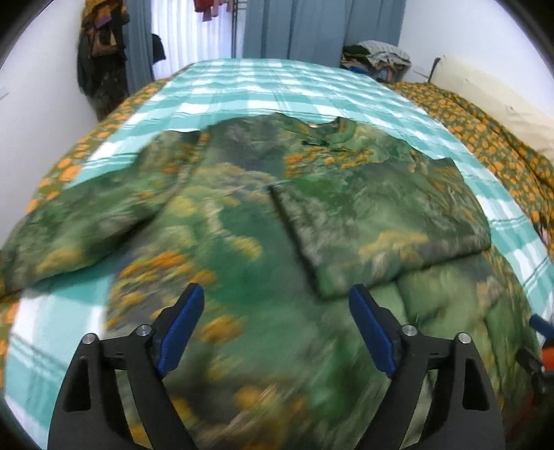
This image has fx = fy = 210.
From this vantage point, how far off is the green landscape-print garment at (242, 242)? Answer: 19.0cm.
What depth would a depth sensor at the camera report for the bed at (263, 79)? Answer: 70.1cm.
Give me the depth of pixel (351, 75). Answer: 108.6cm.
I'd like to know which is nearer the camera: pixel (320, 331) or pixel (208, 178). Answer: Pixel (320, 331).
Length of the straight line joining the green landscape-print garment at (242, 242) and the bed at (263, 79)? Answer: 79.9cm.
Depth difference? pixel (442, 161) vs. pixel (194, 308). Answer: 20.1cm.
